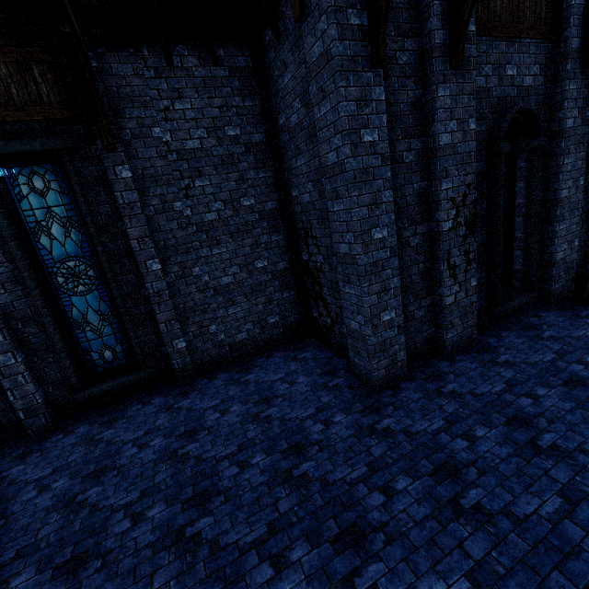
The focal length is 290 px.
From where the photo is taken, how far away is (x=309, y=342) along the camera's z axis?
807cm

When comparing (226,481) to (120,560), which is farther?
(226,481)

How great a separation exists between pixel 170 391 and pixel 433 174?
7237mm

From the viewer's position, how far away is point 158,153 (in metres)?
6.21

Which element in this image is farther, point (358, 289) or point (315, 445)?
point (358, 289)

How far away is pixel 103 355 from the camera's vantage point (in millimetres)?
6895

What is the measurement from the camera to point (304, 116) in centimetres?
569

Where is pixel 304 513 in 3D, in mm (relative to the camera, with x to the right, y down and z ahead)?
(119, 2710, 3637)

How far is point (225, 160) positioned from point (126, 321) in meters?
4.31

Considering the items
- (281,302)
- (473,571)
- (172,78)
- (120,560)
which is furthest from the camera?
(281,302)

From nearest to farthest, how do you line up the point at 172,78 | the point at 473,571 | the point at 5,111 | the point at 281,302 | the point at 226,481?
the point at 473,571, the point at 226,481, the point at 5,111, the point at 172,78, the point at 281,302

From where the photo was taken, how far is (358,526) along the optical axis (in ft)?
11.1

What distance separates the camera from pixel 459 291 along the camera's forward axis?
6.02 metres

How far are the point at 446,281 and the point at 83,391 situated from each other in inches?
319

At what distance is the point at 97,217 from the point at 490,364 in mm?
8502

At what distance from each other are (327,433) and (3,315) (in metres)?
6.57

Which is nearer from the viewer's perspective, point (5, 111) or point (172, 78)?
point (5, 111)

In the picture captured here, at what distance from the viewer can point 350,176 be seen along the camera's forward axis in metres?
4.50

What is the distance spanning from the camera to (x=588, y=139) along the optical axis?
739 cm

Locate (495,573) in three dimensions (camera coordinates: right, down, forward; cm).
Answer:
(189, 263, 277)

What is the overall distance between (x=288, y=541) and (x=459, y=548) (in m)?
1.81

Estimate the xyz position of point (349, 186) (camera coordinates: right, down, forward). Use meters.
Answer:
(0.85, -1.68, 4.57)

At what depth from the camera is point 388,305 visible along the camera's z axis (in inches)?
209
